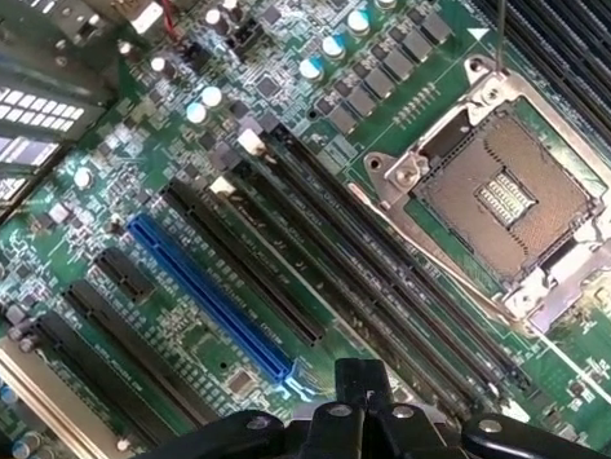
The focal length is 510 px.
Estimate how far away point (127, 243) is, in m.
0.22
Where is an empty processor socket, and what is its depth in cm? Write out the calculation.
Pixel: (510, 192)
Edges: (456, 145), (555, 251)
Size in pixels = √((555 − 456)² + (251 − 145)²) = 145 px
True size ≈ 5.9 cm
Distance from the camera = focal length × true size / size in pixels = 510 × 5.9 / 145 = 20.8 cm
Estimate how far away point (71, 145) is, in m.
0.22
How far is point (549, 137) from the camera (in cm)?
20.5
